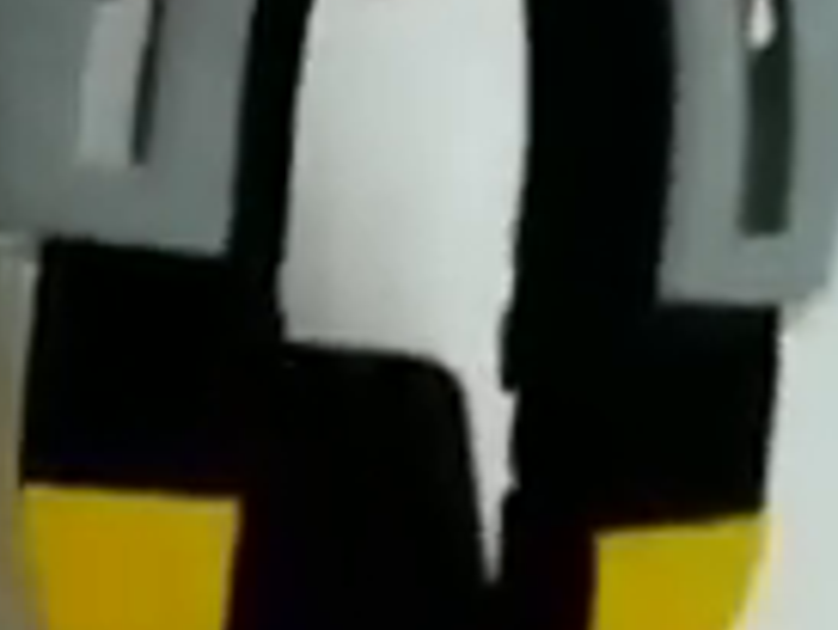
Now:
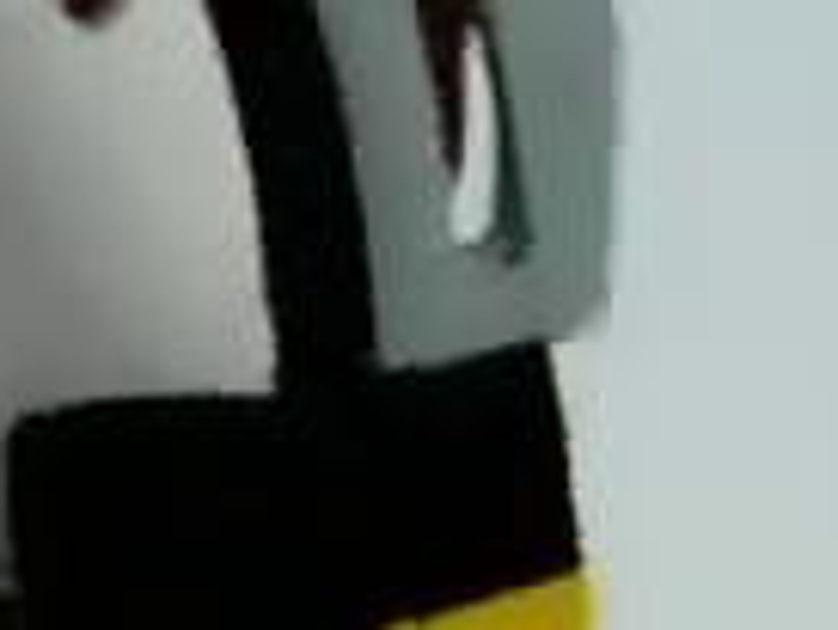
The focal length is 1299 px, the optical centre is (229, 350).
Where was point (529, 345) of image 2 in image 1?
[766, 309]
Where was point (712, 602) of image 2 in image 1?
[786, 628]
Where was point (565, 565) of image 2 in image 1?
[750, 510]
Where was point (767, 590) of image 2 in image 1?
[831, 627]
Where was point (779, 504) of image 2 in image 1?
out of view
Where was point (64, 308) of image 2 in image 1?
hidden
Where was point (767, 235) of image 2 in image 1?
out of view
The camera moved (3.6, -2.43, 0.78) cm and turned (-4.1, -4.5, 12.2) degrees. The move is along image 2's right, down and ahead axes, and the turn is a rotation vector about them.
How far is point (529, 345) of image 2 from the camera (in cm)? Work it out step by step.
Match in image 1: (766, 309)
Lens distortion: too large to triangulate
Estimated depth: about 10.8 cm
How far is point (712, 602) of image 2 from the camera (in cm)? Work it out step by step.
Match in image 1: (786, 628)
Lens distortion: too large to triangulate
Estimated depth: about 15.9 cm
